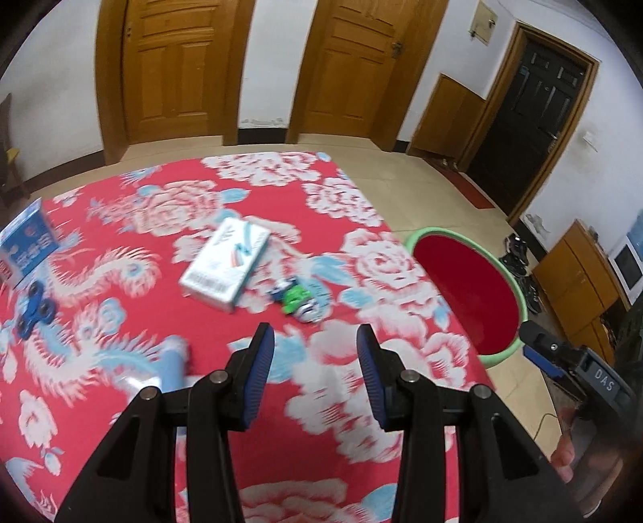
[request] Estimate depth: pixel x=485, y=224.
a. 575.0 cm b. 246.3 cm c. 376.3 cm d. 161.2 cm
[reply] d
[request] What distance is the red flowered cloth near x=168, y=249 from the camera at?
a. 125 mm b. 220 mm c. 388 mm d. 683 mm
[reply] b
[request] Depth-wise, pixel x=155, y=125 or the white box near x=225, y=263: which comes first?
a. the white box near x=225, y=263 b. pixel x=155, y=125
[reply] a
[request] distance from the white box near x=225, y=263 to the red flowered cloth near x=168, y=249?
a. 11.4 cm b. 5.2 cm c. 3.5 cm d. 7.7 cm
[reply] d
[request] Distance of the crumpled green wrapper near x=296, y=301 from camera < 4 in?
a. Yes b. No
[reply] b
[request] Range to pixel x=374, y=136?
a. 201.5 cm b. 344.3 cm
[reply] a
